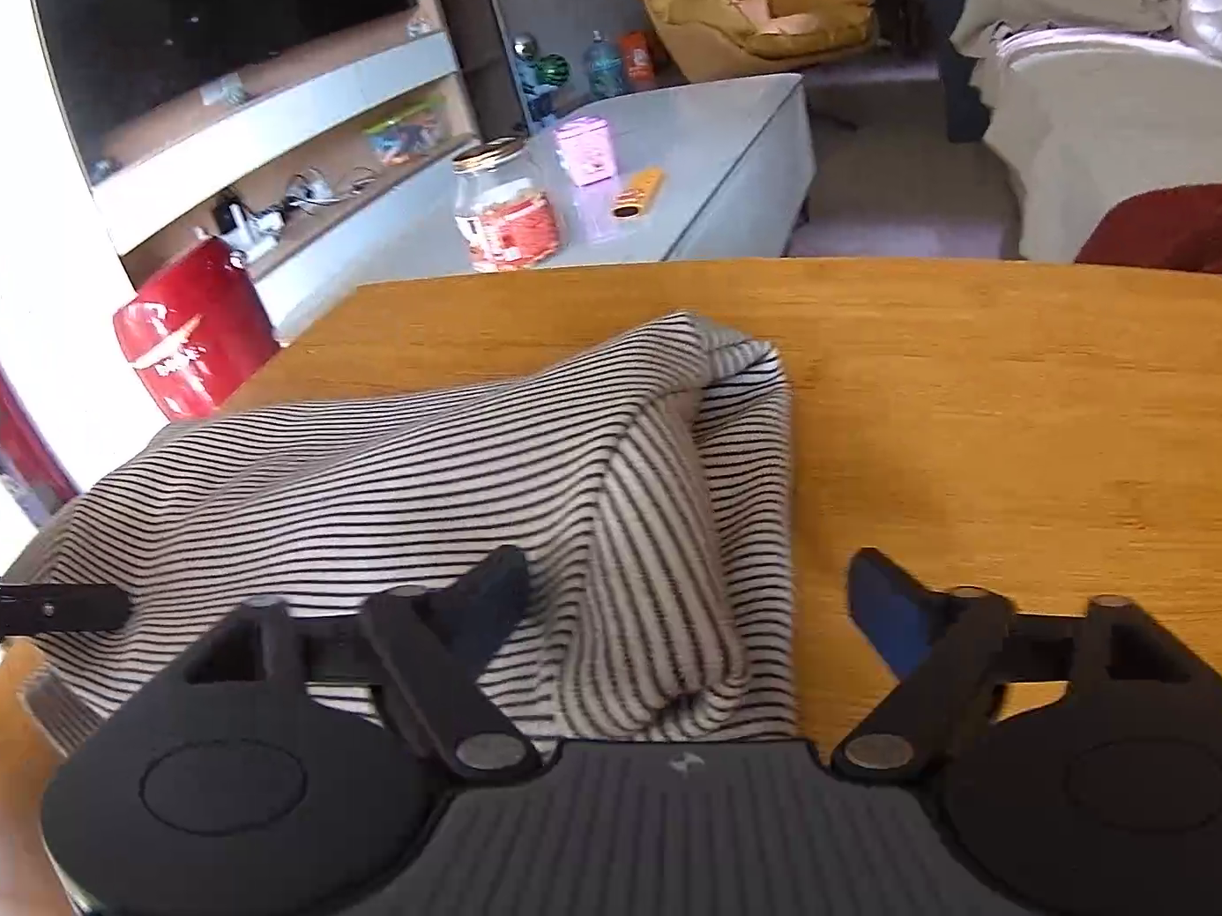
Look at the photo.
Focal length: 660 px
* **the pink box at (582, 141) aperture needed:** 0.079 meters.
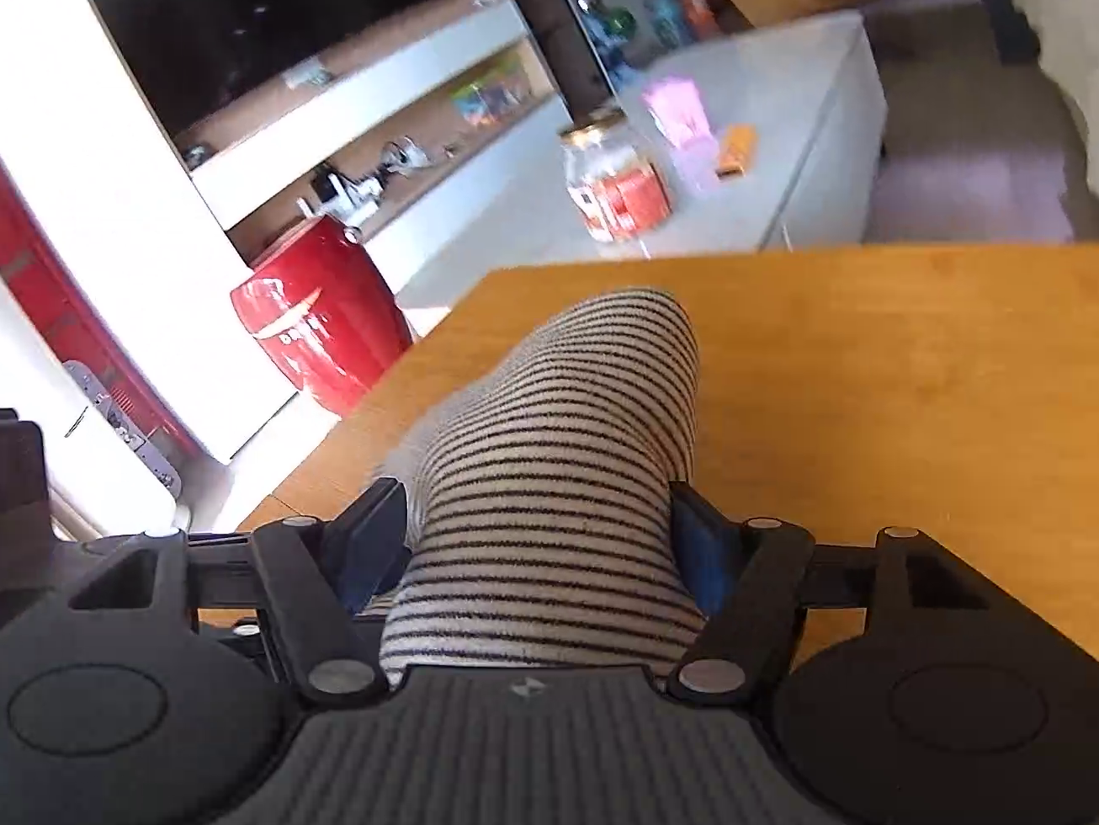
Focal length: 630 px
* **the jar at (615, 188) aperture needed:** 0.102 meters.
